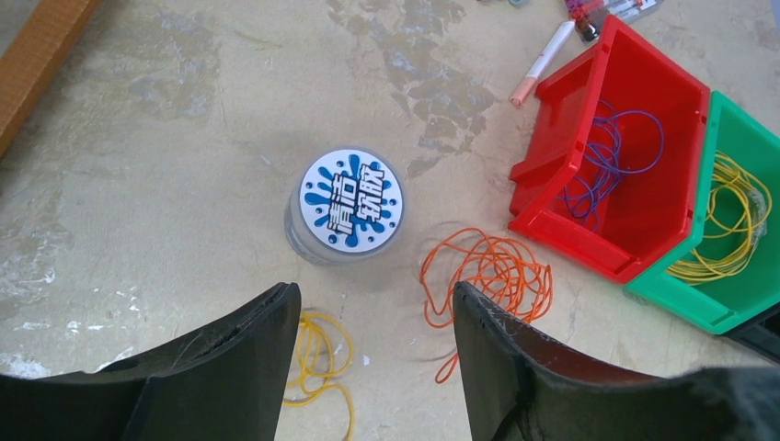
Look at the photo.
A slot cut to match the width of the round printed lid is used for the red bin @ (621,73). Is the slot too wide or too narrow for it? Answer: too narrow
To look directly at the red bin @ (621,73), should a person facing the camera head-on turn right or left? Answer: left
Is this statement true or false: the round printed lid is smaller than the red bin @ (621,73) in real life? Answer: true
